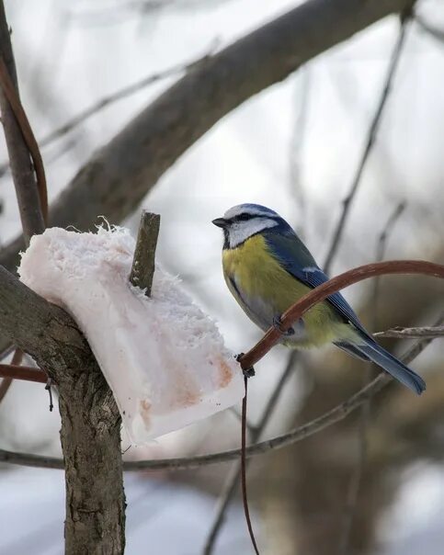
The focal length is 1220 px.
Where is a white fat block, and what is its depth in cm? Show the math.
Location: (136, 330)
Endpoints: (44, 232), (211, 413)
Size in pixels = sqrt((211 - 44)**2 + (413 - 232)**2) = 246 px
Real size ~ 10.3 cm
Depth = focal length * real size / size in pixels = 1220 * 10.3 / 246 = 51.1 cm
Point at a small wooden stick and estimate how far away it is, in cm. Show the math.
Location: (145, 252)
Endpoints: (141, 288), (150, 212)
Size in pixels = sqrt((150 - 141)**2 + (288 - 212)**2) = 77 px
Real size ~ 3.1 cm
Depth = focal length * real size / size in pixels = 1220 * 3.1 / 77 = 49.1 cm
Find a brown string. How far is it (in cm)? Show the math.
Location: (244, 473)
Endpoints: (244, 376), (256, 554)
Size in pixels = sqrt((256 - 244)**2 + (554 - 376)**2) = 178 px
Real size ~ 7.6 cm
Depth = focal length * real size / size in pixels = 1220 * 7.6 / 178 = 52.1 cm
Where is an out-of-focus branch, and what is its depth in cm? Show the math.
Location: (370, 140)
Endpoints: (325, 272), (410, 5)
Size in pixels = sqrt((410 - 325)**2 + (272 - 5)**2) = 280 px
Real size ~ 17.7 cm
Depth = focal length * real size / size in pixels = 1220 * 17.7 / 280 = 77.1 cm
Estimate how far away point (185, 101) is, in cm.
82.9
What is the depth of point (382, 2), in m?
0.88
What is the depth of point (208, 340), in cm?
51.5
